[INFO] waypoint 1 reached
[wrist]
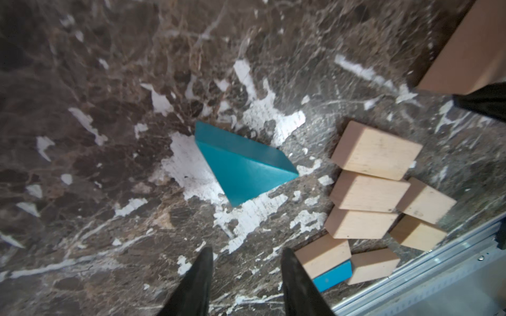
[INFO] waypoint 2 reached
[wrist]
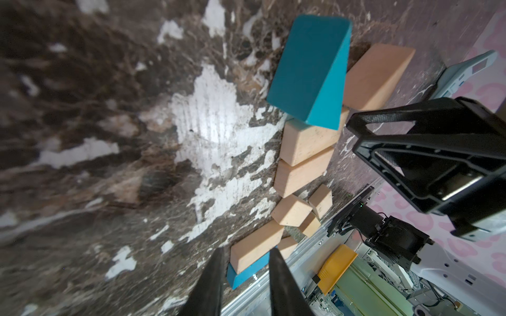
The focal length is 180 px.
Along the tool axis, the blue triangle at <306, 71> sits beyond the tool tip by 2.7 centimeters.
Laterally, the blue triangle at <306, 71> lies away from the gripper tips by 2.7 centimeters to the right.
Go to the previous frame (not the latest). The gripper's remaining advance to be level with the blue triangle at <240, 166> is 1.2 centimeters.
